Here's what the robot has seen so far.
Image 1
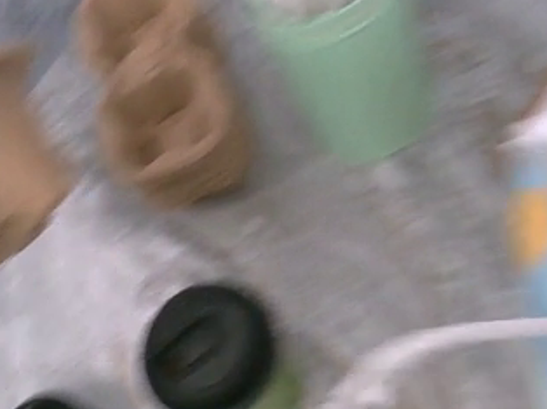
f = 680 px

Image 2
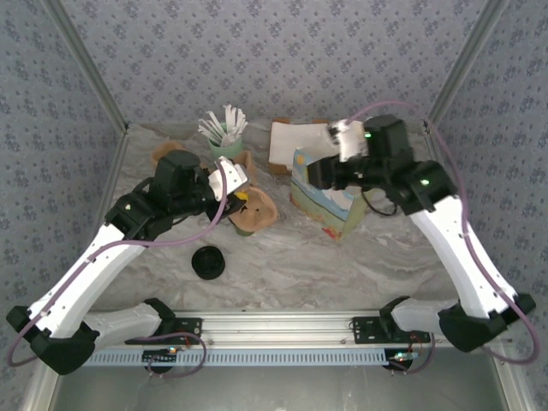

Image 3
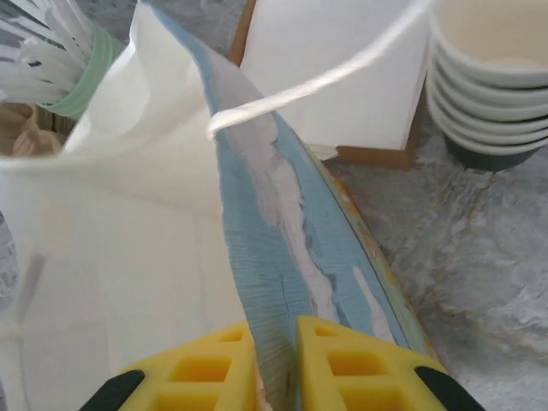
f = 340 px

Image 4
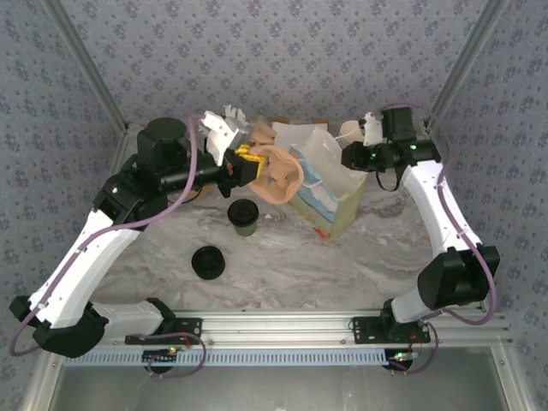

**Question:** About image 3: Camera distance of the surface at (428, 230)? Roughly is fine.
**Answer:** The picture puts the surface at (428, 230) at a depth of 31 cm.

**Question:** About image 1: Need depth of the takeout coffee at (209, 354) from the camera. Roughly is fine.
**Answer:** The camera is separated from the takeout coffee at (209, 354) by 38 cm.

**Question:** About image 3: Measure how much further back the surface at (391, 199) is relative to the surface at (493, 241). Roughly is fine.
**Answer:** Compared with the surface at (493, 241), the surface at (391, 199) is farther from the lens by 4 cm.

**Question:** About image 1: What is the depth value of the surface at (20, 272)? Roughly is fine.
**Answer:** Relative to the camera, the surface at (20, 272) sits at a depth of 63 cm.

